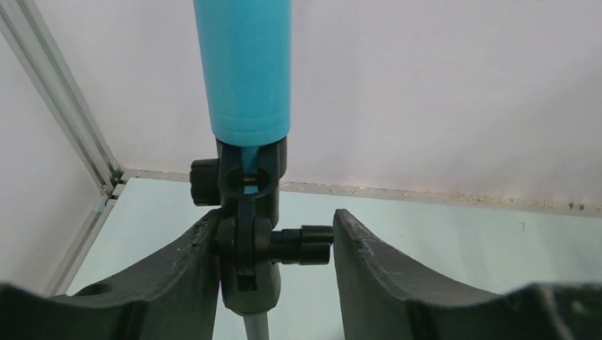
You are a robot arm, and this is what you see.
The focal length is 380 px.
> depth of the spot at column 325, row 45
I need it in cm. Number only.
39.0
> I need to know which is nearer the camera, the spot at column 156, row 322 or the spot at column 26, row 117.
spot at column 156, row 322
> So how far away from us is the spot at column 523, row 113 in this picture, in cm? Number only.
42.6
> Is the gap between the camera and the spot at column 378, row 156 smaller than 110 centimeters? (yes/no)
yes
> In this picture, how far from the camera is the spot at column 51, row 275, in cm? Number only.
45.2
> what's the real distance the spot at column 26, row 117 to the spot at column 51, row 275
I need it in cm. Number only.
19.4
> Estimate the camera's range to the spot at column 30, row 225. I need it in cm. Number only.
43.4
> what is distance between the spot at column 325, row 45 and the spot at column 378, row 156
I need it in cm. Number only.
16.9
